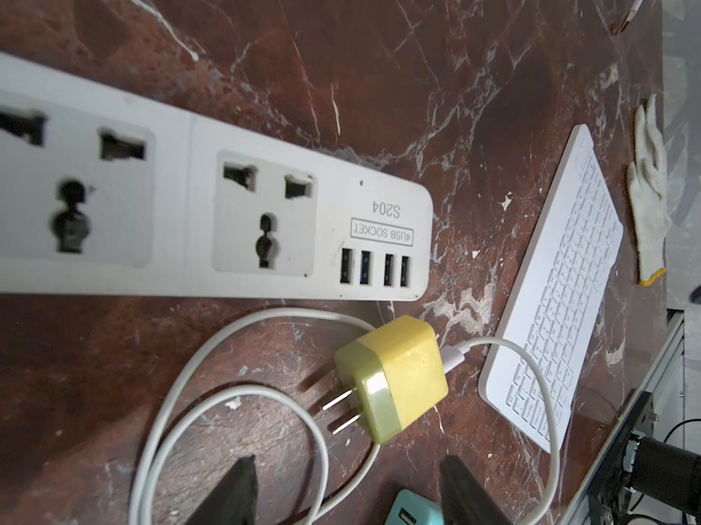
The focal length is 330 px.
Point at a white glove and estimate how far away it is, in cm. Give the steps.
Location: (648, 166)
Edge pixels: (642, 107), (653, 282)
Apparent size = √((653 - 642)² + (282 - 107)²) = 175 px
True size ≈ 20.6 cm
Depth = focal length · true size / apparent size = 330 · 20.6 / 175 = 38.8 cm
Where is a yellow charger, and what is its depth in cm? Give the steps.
Location: (390, 366)
Edge pixels: (360, 338), (408, 425)
Apparent size = √((408 - 360)² + (425 - 338)²) = 99 px
True size ≈ 4.4 cm
Depth = focal length · true size / apparent size = 330 · 4.4 / 99 = 14.7 cm
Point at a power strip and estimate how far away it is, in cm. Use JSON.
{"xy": [67, 186], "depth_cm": 7.8}
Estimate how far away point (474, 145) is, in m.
0.212
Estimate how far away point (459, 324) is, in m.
0.215
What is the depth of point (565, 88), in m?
0.277
